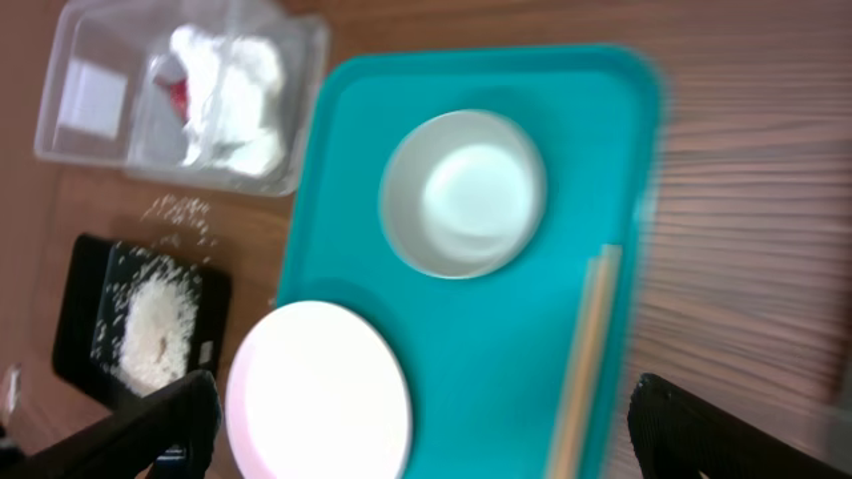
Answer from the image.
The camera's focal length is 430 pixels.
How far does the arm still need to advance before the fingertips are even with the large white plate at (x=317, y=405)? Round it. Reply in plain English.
Along the tool axis, the large white plate at (x=317, y=405) sits beyond the tool tip by 22 cm.
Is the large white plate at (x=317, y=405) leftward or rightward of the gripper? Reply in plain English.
From the hand's current position, the large white plate at (x=317, y=405) is to the left.
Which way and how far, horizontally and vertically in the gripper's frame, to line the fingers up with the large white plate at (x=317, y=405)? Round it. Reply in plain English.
To line the gripper up with the large white plate at (x=317, y=405) in its own frame, it should move 10 cm to the left and 23 cm down.
